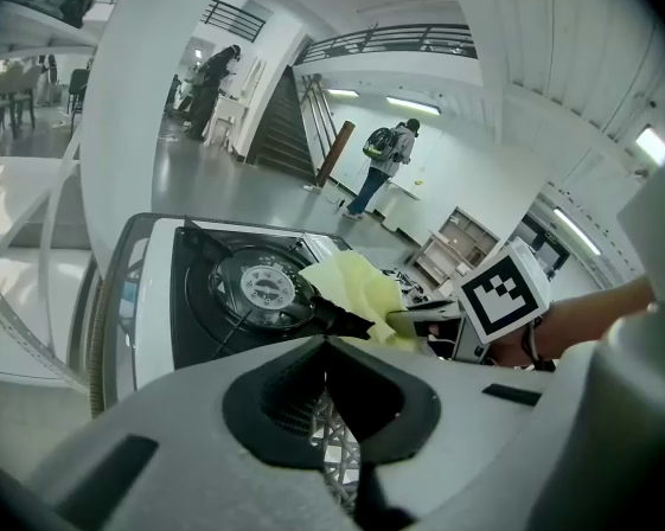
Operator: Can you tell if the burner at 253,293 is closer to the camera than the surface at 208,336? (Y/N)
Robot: N
